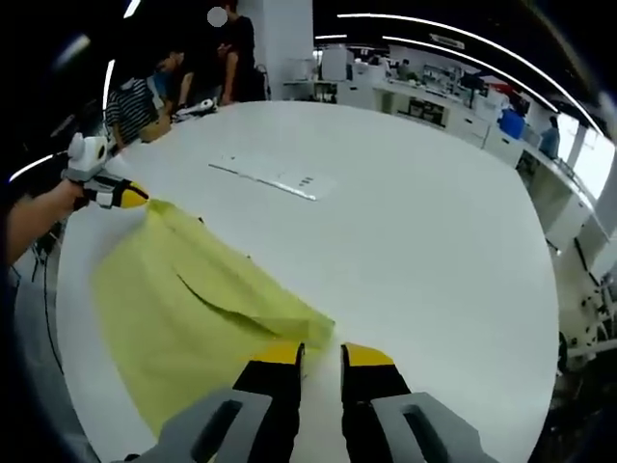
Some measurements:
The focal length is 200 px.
Q1. Compute the depth of pixel (x=330, y=142) in camera coordinates. Use millimetres.
A1. 414

Q2. Compute the depth of pixel (x=424, y=261) in camera coordinates. Use millimetres.
A2. 211

Q3. Compute the depth of pixel (x=357, y=78) in camera coordinates. Use millimetres.
A3. 1548

Q4. Compute the depth of pixel (x=357, y=149) in camera coordinates. Use millimetres.
A4. 391

